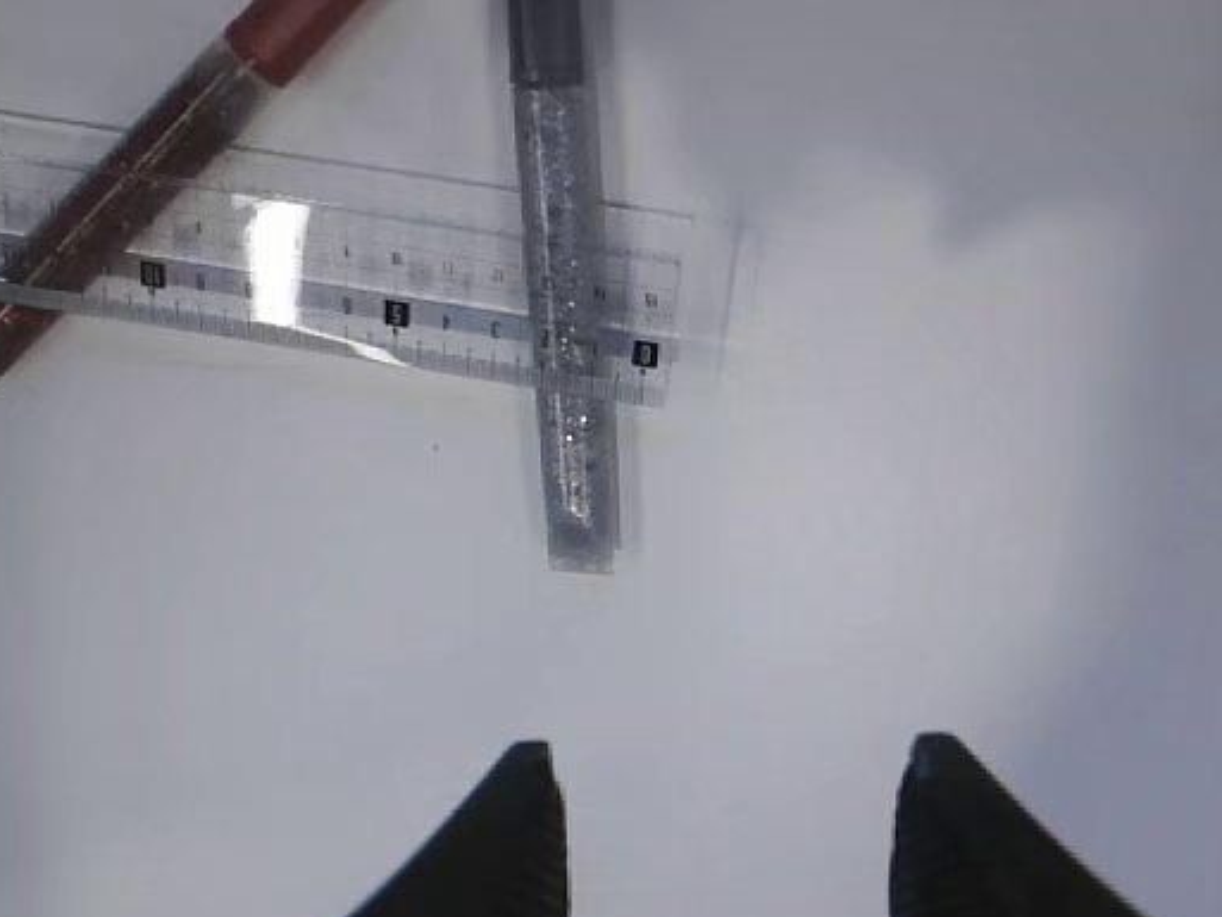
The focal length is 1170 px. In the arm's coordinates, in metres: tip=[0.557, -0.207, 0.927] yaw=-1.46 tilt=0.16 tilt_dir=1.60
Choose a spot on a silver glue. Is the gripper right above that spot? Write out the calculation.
Silver glue: pixel (558, 287)
Where the gripper would land: (812, 397)
Error right in the picture ≈ -0.050 m
Error up in the picture ≈ 0.023 m
Picture right, in the arm's axes = (cos(yaw), sin(yaw)) = (cos(-1.46), sin(-1.46)) = (0.111, -0.994)
Picture up, in the arm's axes = (-sin(yaw), cos(yaw)) = (0.994, 0.111)
Move = error right × picture right + error up × picture up = -0.050 × (0.111, -0.994) + 0.023 × (0.994, 0.111) = (0.017, 0.052) m
New position = tip + move = (0.557, -0.207) + (0.017, 0.052) = (0.574, -0.155) m
Length of the move = √(0.017² + 0.052²) = 0.055 m
Lined up (within 0.02 m)? 0.055 ≥ 0.02, so no
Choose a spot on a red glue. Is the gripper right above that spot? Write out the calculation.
Red glue: pixel (134, 179)
Where the gripper would land: (812, 397)
Error right in the picture ≈ -0.134 m
Error up in the picture ≈ 0.040 m
Picture right, in the arm's axes = (cos(yaw), sin(yaw)) = (cos(-1.46), sin(-1.46)) = (0.111, -0.994)
Picture up, in the arm's axes = (-sin(yaw), cos(yaw)) = (0.994, 0.111)
Move = error right × picture right + error up × picture up = -0.134 × (0.111, -0.994) + 0.040 × (0.994, 0.111) = (0.025, 0.138) m
New position = tip + move = (0.557, -0.207) + (0.025, 0.138) = (0.582, -0.069) m
Length of the move = √(0.025² + 0.138²) = 0.140 m
Lined up (within 0.02 m)? 0.140 ≥ 0.02, so no
